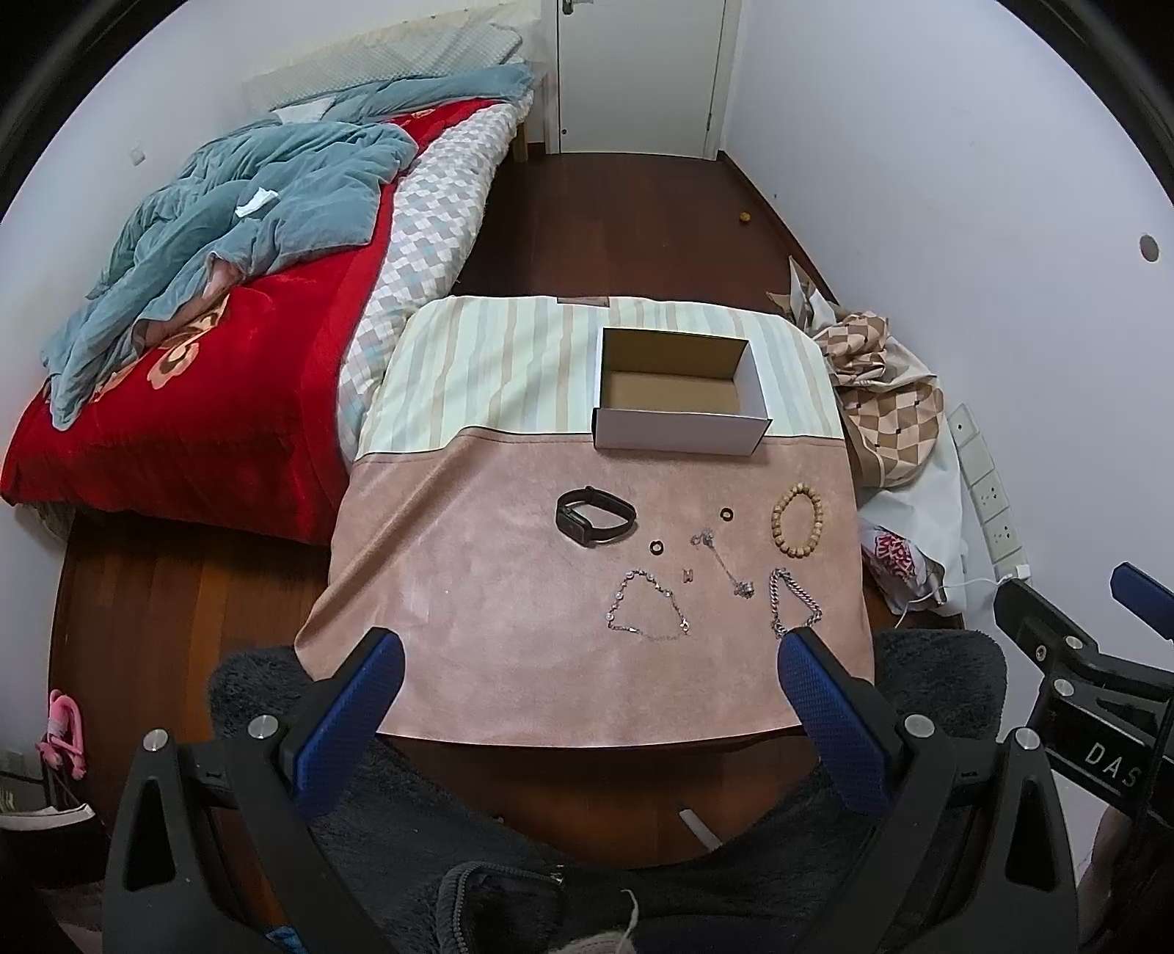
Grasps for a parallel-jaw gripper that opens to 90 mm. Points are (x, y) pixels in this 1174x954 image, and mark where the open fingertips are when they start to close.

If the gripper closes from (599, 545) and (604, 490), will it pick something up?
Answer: Yes

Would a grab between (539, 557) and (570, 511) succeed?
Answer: No

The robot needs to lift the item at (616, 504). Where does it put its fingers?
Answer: [[580, 540], [625, 491]]

